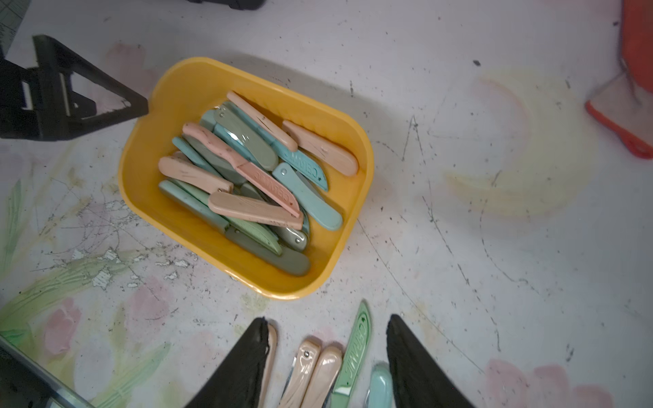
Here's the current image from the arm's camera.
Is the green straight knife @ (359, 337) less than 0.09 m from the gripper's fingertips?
no
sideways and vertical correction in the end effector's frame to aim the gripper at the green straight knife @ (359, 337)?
right 0.036 m, down 0.133 m
